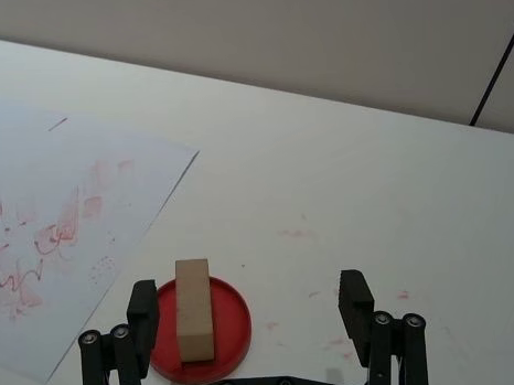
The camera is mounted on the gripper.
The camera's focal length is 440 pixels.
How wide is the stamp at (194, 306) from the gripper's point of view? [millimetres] 19mm
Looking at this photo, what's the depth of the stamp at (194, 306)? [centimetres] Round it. 24cm
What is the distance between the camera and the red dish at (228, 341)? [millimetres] 269mm
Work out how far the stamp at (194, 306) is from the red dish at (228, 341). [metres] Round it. 0.04m
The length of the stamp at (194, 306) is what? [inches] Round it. 2in
